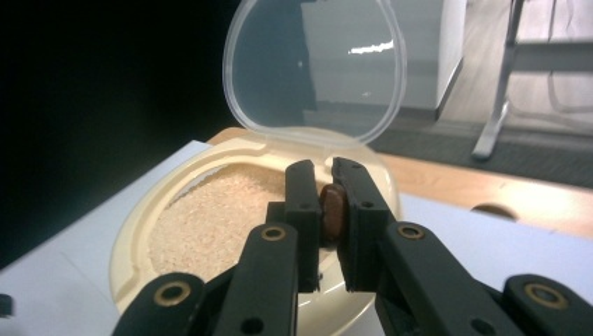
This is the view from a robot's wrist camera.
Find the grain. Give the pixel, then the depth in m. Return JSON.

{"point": [210, 210], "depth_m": 0.233}

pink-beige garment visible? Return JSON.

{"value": false}

